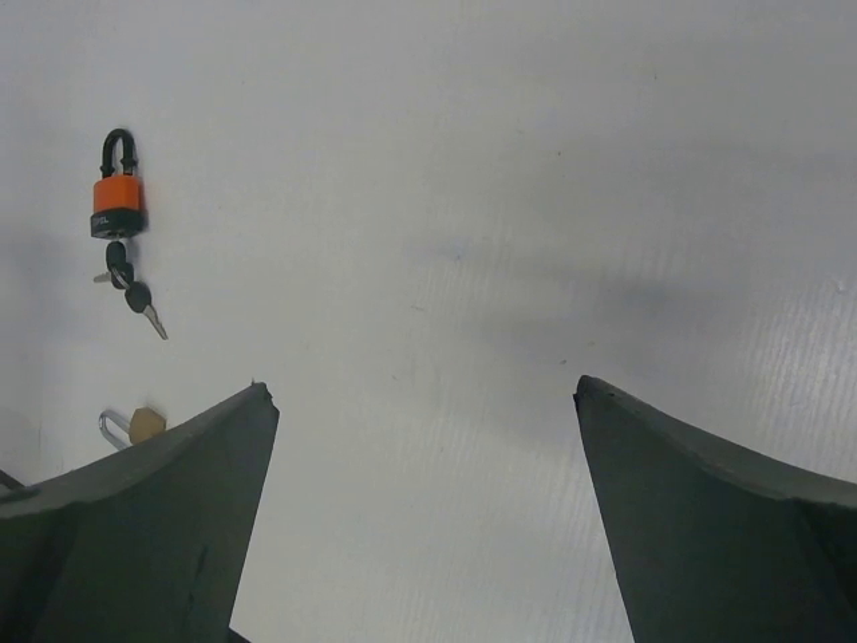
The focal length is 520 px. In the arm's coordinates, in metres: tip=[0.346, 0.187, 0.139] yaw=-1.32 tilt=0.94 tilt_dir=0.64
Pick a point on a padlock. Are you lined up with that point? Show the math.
Padlock: pixel (117, 217)
Where the gripper would land, going straight down: (547, 354)
Gap right in the picture ≈ -0.312 m
Gap up in the picture ≈ 0.092 m
Picture right, in the arm's axes = (cos(yaw), sin(yaw)) = (cos(-1.32), sin(-1.32)) = (0.248, -0.969)
Picture up, in the arm's axes = (-sin(yaw), cos(yaw)) = (0.969, 0.248)
Move = gap right × picture right + gap up × picture up = -0.312 × (0.248, -0.969) + 0.092 × (0.969, 0.248) = (0.012, 0.325) m
New position = tip + move = (0.346, 0.187) + (0.012, 0.325) = (0.358, 0.512) m
Distance to move = √(0.012² + 0.325²) = 0.325 m
Lined up (within 0.02 m)? 0.325 ≥ 0.02, so no
